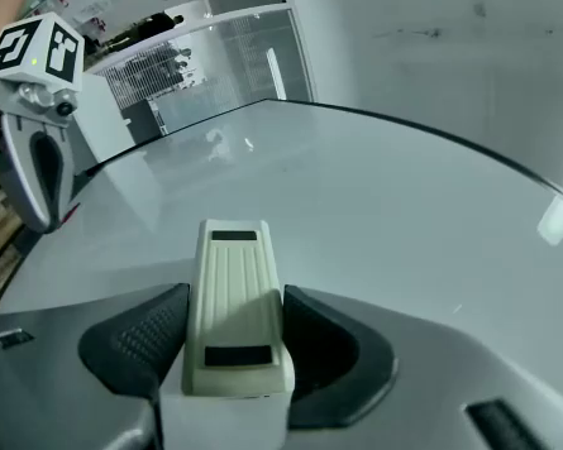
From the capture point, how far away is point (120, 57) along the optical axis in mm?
759

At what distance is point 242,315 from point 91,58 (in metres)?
2.965

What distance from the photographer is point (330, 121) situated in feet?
1.281

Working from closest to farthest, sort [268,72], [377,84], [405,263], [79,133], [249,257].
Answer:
[249,257]
[405,263]
[79,133]
[268,72]
[377,84]

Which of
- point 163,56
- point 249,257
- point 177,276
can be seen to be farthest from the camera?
point 163,56

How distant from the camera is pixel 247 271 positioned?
0.105 metres

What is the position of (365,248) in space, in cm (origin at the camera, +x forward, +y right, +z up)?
(15.5, 6.7, -1.9)

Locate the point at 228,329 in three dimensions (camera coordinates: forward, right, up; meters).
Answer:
(0.086, -0.024, -0.051)

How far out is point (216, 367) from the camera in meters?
0.075

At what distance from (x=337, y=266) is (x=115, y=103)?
1742 mm

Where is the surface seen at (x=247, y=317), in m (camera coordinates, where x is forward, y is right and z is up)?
(0.091, -0.016, -0.047)

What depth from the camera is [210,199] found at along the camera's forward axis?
0.255m

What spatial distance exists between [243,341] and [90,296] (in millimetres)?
212

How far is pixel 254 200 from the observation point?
23.1 centimetres

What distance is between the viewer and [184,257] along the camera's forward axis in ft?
0.599

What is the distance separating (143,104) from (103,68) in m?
0.457

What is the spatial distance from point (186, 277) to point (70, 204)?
63.3 cm

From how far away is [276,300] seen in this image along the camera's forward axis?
0.333 feet

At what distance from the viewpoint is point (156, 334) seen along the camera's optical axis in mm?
62

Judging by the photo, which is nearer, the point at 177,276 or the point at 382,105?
the point at 177,276

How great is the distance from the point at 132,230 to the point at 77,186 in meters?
0.589

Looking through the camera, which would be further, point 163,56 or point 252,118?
point 163,56

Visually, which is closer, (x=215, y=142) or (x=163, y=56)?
(x=215, y=142)
